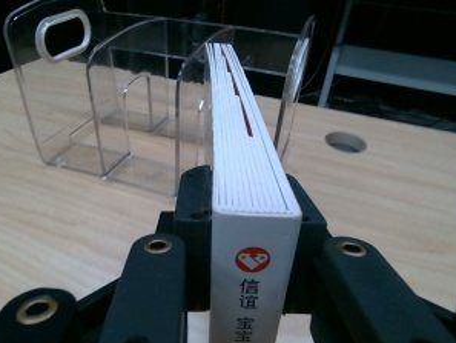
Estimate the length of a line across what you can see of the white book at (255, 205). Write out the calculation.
Actual size ~ 1.8 cm
Edges: (213, 206), (299, 205)
Size in the image = sqrt((299 - 213)**2 + (206 - 205)**2) = 86 px
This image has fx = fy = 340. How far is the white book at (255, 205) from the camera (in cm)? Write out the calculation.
Distance from the camera = focal length * actual size / size in the image = 340 * 1.8 / 86 = 7.1 cm
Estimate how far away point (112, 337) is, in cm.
5.0
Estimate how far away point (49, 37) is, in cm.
31.9
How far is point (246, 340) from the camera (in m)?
0.088
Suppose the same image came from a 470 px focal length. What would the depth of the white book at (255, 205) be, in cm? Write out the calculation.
Distance from the camera = focal length * actual size / size in the image = 470 * 1.8 / 86 = 9.8 cm
